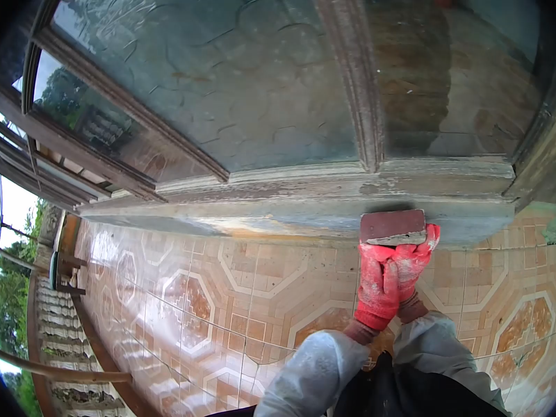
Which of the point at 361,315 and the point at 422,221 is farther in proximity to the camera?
the point at 361,315

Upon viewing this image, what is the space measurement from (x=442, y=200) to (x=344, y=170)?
17.5cm

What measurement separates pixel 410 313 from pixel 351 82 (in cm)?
37.8

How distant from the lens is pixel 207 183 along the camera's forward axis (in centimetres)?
34.3

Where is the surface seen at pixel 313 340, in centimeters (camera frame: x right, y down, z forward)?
(6.2, 23.5, 32.4)

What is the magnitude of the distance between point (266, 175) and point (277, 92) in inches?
5.43

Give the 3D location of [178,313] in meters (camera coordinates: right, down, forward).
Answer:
(-0.403, 0.417, 0.713)

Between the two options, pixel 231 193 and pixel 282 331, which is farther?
pixel 282 331

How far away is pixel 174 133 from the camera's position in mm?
225

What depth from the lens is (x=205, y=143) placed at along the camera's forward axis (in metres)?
0.255

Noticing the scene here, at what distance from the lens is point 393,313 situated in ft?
0.929

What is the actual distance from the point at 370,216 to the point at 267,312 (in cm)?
43.1

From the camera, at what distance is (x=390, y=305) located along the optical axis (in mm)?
278

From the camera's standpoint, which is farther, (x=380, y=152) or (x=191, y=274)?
(x=191, y=274)

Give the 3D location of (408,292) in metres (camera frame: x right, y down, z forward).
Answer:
(0.233, 0.148, 0.307)

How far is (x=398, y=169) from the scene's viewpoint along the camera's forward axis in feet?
0.710

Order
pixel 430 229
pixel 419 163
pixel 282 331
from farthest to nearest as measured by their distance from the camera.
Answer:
pixel 282 331
pixel 430 229
pixel 419 163

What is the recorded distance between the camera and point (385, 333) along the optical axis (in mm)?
413

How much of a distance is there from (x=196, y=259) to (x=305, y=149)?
2.197 ft

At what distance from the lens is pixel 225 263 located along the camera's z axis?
68.9 cm

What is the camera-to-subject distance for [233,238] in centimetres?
69.9

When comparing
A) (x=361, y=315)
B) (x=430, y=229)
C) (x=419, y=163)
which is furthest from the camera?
(x=361, y=315)

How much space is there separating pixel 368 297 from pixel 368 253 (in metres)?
0.077
